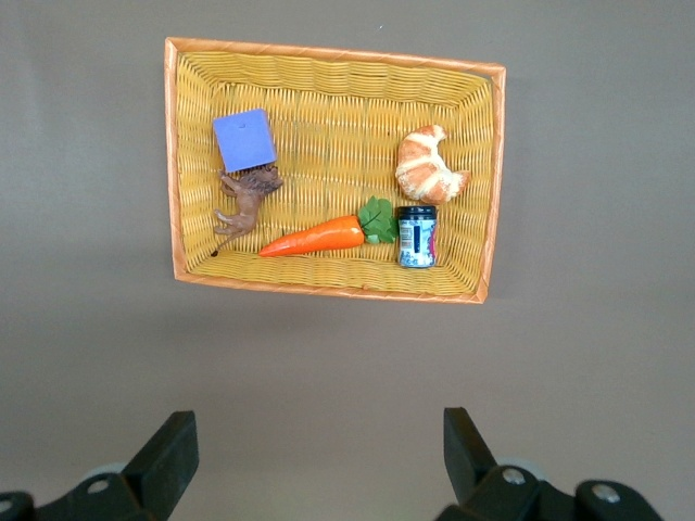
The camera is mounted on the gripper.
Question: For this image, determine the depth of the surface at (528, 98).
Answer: 548mm.

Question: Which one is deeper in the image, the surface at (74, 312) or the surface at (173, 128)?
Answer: The surface at (74, 312).

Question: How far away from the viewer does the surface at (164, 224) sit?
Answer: 568mm.

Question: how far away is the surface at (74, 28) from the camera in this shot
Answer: 529mm.

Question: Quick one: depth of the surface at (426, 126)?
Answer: 547mm.

